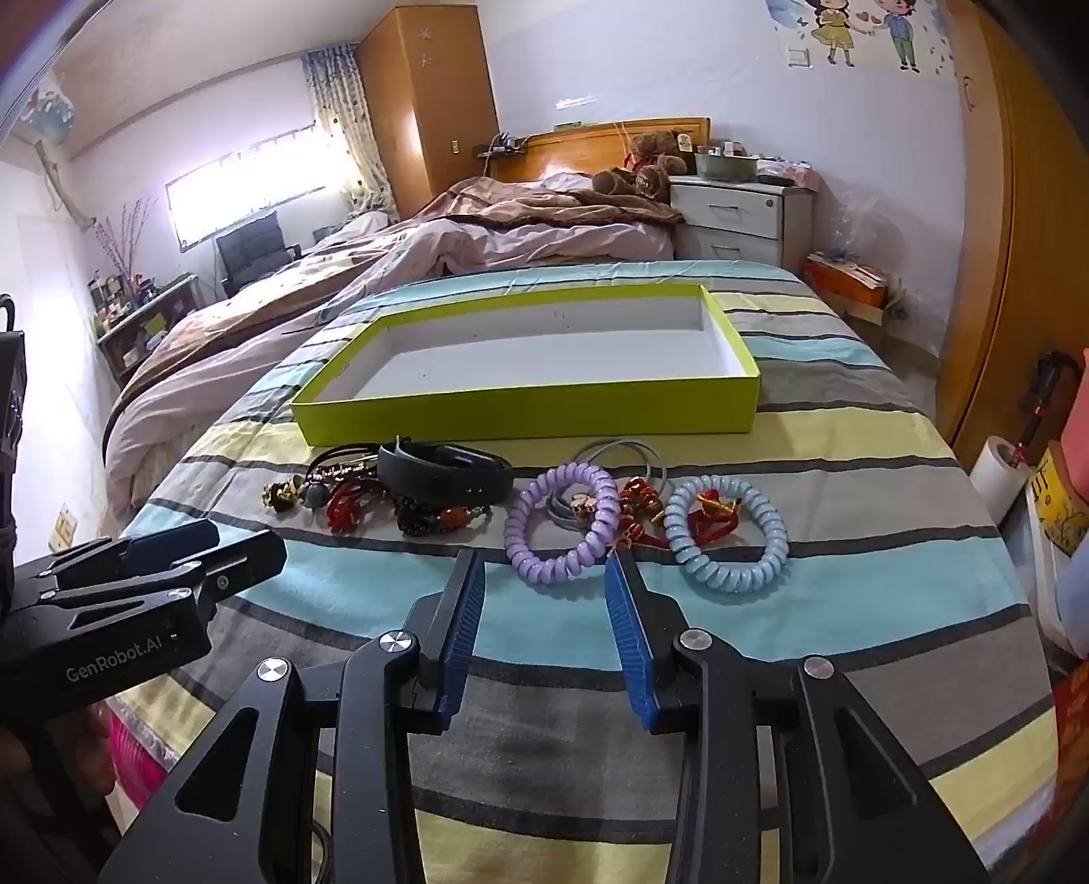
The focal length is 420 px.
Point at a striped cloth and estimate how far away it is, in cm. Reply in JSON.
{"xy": [546, 780], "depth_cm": 9.5}
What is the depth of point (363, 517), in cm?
19.6
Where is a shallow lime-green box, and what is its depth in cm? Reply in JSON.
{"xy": [640, 357], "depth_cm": 27.6}
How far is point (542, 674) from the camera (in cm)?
12.5
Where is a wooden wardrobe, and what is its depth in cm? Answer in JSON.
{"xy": [425, 154], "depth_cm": 190.7}
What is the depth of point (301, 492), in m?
0.199
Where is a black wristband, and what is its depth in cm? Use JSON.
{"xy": [444, 474], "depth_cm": 15.6}
